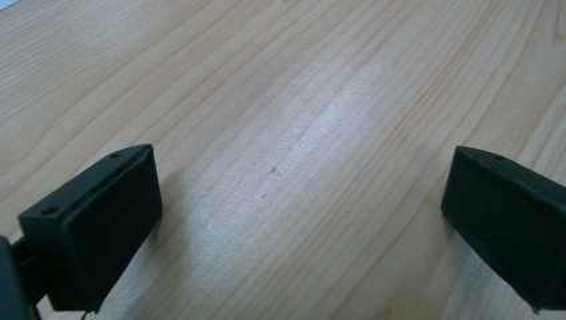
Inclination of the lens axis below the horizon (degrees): 68°
